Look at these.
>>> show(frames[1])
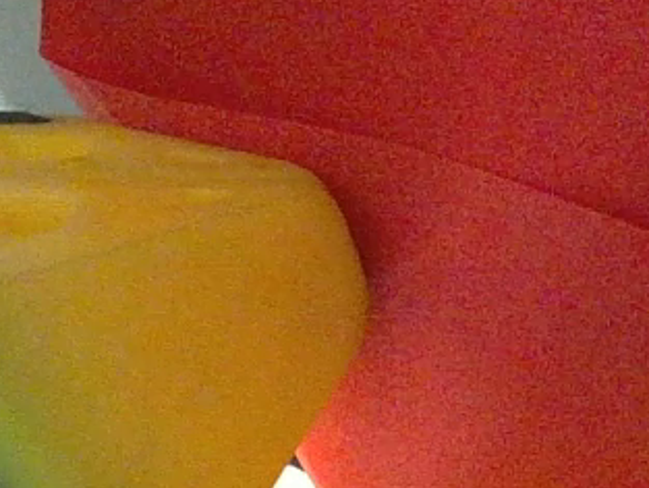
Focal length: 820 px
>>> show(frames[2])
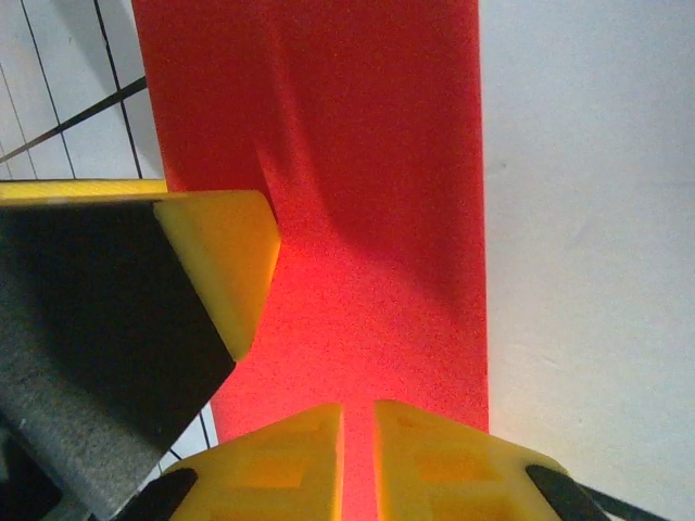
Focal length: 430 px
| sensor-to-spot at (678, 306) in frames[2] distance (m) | 0.06 |
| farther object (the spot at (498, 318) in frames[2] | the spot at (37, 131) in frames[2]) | spot at (37, 131) in frames[2] |
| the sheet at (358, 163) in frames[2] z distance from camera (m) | 0.09 |
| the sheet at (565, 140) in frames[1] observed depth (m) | 0.06 |
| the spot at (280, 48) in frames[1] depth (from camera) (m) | 0.08 |
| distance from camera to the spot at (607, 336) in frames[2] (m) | 0.07 |
